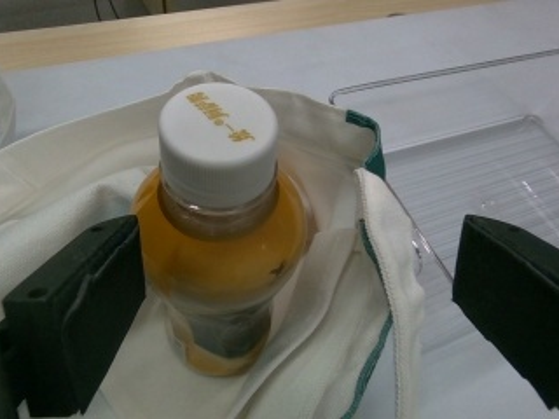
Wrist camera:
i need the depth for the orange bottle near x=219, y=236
10.6 cm.
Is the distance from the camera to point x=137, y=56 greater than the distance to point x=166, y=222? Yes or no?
Yes.
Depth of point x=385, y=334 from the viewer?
13.5 cm.
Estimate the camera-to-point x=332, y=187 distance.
21.2 cm.
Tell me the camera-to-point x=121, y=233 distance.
8.3 cm.
